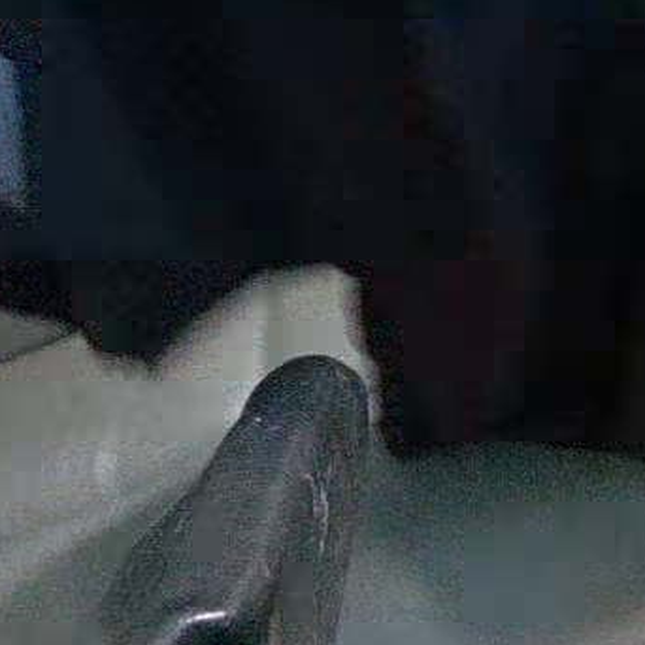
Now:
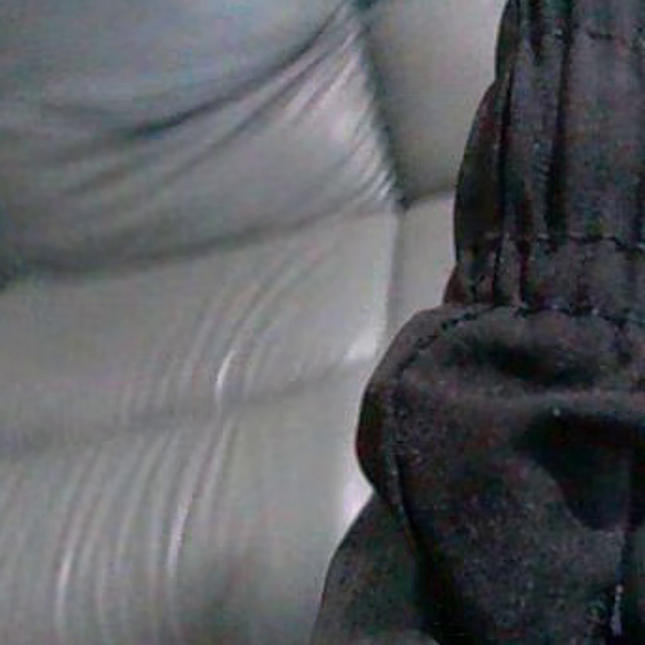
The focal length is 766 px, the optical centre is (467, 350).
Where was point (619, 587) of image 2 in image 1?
on the gripper
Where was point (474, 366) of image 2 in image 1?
moved
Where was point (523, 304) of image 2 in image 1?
moved
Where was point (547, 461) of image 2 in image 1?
moved
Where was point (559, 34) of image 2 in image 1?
moved
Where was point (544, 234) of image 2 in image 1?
moved
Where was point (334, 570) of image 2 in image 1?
on the gripper
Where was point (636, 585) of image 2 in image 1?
on the gripper
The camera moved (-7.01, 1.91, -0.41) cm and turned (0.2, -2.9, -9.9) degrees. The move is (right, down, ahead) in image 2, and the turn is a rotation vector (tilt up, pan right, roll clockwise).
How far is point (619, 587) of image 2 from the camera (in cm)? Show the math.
Same point in image 1: it moves with the camera, so can't triangulate
Depth ≈ 6.3 cm
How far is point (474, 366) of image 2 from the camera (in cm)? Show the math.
Same point in image 1: it moved, so can't triangulate
Depth ≈ 7.3 cm
